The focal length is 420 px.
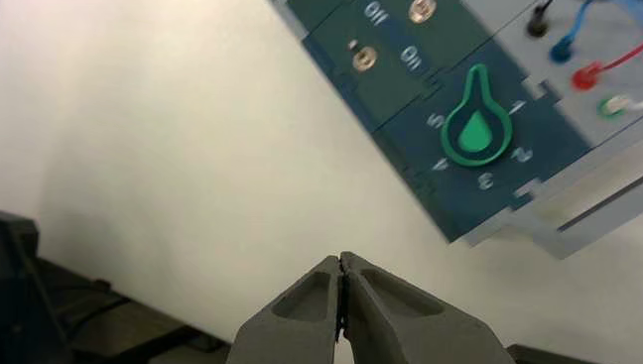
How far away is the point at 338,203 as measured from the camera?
424mm

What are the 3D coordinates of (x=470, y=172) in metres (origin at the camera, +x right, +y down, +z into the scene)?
(0.103, -0.007, 0.291)

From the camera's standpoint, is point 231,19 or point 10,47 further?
point 10,47

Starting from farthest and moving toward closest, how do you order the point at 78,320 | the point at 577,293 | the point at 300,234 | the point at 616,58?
the point at 78,320
the point at 300,234
the point at 577,293
the point at 616,58

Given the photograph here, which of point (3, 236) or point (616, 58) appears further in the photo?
point (3, 236)

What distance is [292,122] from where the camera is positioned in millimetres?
445

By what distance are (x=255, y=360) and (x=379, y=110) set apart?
0.27 meters

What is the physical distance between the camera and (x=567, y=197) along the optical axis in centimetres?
34.2

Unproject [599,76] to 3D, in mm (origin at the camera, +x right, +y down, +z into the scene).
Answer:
(173, -65, 264)

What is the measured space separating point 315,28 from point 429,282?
24.5cm

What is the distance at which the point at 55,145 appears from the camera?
0.59 m

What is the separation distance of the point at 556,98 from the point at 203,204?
368mm

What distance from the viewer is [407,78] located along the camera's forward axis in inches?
12.35

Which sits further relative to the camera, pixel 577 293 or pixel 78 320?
pixel 78 320

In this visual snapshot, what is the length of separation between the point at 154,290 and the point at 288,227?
20.5 centimetres

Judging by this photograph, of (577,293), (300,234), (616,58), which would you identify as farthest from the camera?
(300,234)

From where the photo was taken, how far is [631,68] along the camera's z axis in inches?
10.16

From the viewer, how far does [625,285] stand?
0.33 m

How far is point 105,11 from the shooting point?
55.8cm

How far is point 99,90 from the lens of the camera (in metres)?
0.56

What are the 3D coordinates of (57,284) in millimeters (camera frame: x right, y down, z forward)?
(-350, 135, 547)

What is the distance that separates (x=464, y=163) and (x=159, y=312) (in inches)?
16.48

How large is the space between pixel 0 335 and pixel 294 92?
41.5 cm
